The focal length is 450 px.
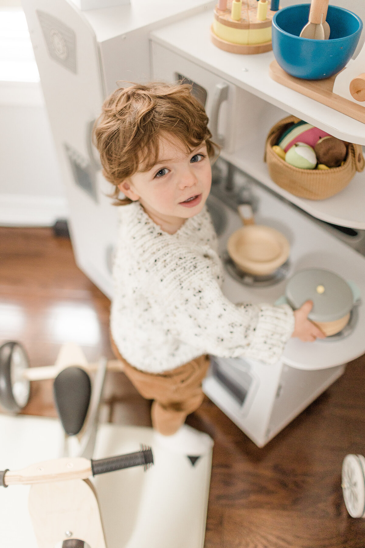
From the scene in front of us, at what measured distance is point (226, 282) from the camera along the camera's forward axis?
3.99 ft

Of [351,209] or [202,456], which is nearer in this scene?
[351,209]

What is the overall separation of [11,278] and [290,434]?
129 centimetres

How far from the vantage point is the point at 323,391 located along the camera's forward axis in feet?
5.08

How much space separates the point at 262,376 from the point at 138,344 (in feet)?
1.23

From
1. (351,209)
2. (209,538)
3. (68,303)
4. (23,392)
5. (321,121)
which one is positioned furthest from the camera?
(68,303)

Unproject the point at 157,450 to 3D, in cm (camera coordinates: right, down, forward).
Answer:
(-8, 56, 143)

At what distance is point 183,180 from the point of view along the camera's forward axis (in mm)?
816

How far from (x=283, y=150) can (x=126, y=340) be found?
59cm

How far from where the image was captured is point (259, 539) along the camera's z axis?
126 centimetres

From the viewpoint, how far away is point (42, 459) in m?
1.40

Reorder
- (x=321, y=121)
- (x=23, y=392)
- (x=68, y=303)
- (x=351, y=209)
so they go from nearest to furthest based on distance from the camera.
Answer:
(x=321, y=121) → (x=351, y=209) → (x=23, y=392) → (x=68, y=303)

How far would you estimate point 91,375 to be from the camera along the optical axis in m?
1.61

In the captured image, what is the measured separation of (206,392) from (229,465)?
248 millimetres

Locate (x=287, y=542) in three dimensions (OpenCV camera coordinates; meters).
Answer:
(0.30, 0.75, 1.25)

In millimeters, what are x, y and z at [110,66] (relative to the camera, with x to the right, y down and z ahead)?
(-167, -479, 1031)

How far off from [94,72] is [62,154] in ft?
1.55

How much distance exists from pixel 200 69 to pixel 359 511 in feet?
3.77

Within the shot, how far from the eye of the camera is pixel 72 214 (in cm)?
167

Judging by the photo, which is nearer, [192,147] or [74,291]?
[192,147]

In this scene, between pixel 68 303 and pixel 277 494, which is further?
pixel 68 303

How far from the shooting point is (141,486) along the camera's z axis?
1357mm

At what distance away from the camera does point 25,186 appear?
2.04 meters
